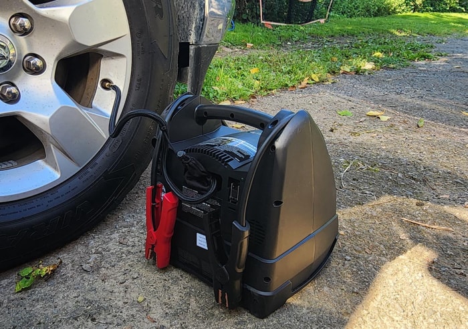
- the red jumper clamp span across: 4.3 centimeters
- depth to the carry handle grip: 93.5 centimeters
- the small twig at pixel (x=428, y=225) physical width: 0.5 centimeters
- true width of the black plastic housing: 24.1 centimeters
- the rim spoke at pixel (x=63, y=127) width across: 8.7 centimeters
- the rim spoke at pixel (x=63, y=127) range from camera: 102.0 centimeters
